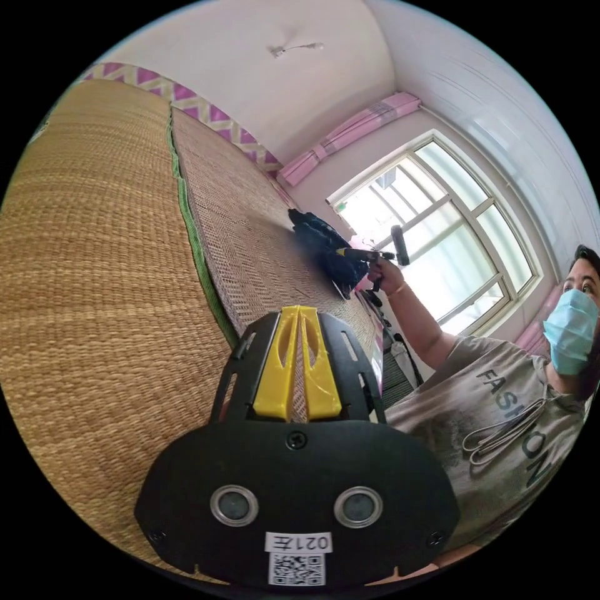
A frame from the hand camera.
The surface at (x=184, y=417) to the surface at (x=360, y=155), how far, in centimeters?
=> 279.5 cm
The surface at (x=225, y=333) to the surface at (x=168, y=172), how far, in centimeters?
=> 36.8 cm
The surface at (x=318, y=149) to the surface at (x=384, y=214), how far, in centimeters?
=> 123.1 cm
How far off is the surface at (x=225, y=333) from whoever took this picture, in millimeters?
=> 204 mm
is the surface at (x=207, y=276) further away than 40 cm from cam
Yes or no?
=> No
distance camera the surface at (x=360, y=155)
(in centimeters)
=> 175.5 cm
